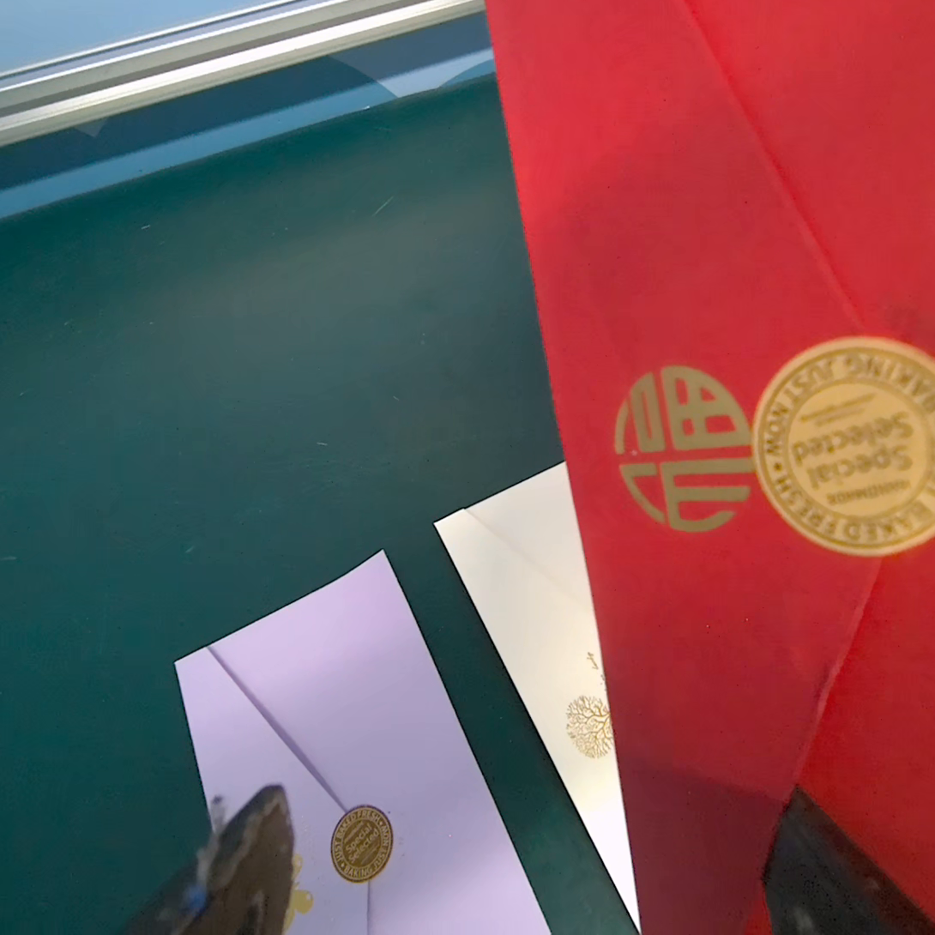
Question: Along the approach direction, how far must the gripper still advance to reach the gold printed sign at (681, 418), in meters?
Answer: About 0.01 m

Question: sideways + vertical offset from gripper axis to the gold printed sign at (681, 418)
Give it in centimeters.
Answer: Right 2 cm, up 6 cm

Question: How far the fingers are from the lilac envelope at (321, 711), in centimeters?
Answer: About 19 cm

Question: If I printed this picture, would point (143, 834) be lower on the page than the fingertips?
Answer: Yes

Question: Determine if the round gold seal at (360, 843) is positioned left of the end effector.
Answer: Yes

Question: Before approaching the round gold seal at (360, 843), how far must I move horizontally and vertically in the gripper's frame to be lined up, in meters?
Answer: Left 0.07 m, down 0.15 m

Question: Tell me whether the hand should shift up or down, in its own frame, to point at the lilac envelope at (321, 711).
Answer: Down

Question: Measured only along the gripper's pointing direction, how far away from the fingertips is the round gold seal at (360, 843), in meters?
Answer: About 0.08 m

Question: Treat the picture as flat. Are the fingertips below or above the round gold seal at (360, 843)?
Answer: Above

